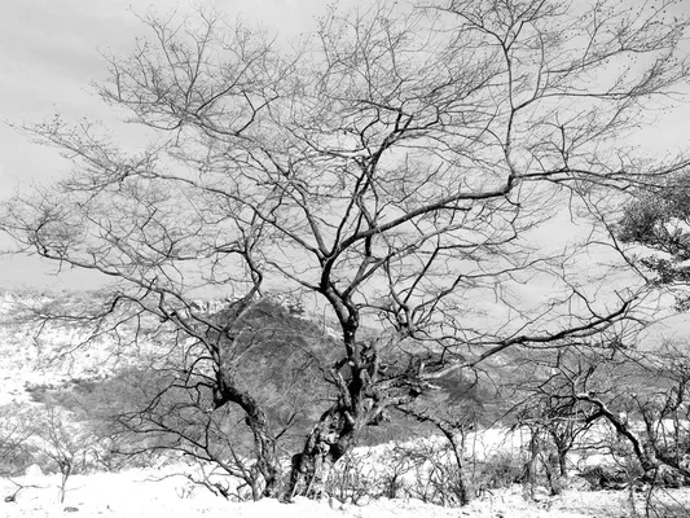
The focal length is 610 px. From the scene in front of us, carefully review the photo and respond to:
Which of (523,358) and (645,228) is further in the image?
(645,228)

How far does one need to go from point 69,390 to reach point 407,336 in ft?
63.3

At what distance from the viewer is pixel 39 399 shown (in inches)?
843

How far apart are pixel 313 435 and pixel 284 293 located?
2293mm

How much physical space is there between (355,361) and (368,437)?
7984 mm

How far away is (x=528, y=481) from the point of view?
383 inches

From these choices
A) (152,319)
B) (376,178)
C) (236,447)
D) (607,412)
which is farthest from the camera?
(152,319)

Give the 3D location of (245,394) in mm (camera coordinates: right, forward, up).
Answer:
(-1124, 6939, -1525)

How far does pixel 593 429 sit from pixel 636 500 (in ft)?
24.2

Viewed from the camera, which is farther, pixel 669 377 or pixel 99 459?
pixel 99 459

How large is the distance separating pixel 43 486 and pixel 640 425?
1333cm

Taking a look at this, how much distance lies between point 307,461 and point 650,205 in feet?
31.7

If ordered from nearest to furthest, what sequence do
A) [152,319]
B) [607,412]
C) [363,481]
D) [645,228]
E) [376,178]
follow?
[607,412]
[376,178]
[363,481]
[645,228]
[152,319]

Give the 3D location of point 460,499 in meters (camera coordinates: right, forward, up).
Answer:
(1.54, 8.18, -3.20)

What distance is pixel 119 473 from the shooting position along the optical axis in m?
13.2

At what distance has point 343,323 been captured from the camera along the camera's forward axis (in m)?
6.96

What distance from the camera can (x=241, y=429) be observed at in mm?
11476

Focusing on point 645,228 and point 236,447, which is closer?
point 236,447

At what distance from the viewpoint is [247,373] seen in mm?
12344

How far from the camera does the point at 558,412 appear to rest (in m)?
6.62

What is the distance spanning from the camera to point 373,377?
6.53 metres

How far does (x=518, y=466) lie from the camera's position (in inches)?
447

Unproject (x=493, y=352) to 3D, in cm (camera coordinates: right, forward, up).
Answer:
(153, 630, -96)
